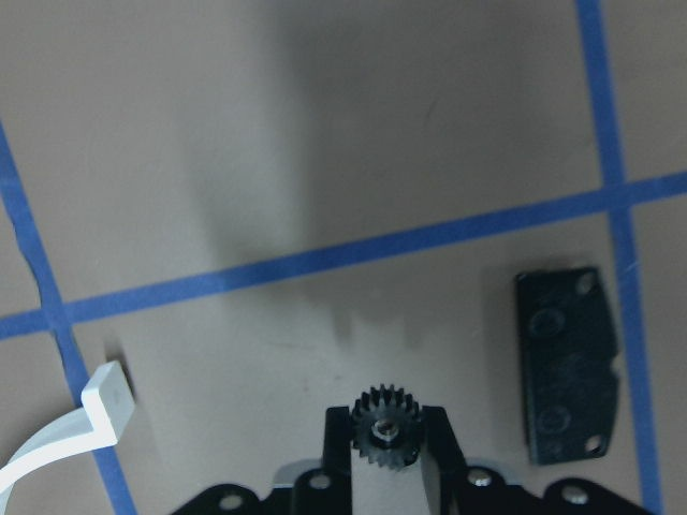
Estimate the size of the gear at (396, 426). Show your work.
Actual span ~ 2.0 cm
Edge pixels: (354, 426), (422, 426)
Apparent span = 422 - 354 = 68 px
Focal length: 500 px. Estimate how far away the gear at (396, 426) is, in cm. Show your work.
Depth = focal length * actual span / apparent span = 500 * 2.0 / 68 = 14.7 cm
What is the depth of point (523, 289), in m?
0.206
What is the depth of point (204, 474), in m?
0.226
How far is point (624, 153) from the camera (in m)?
0.205
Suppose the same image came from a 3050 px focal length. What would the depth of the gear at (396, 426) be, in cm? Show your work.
Depth = focal length * actual span / apparent span = 3050 * 2.0 / 68 = 89.7 cm
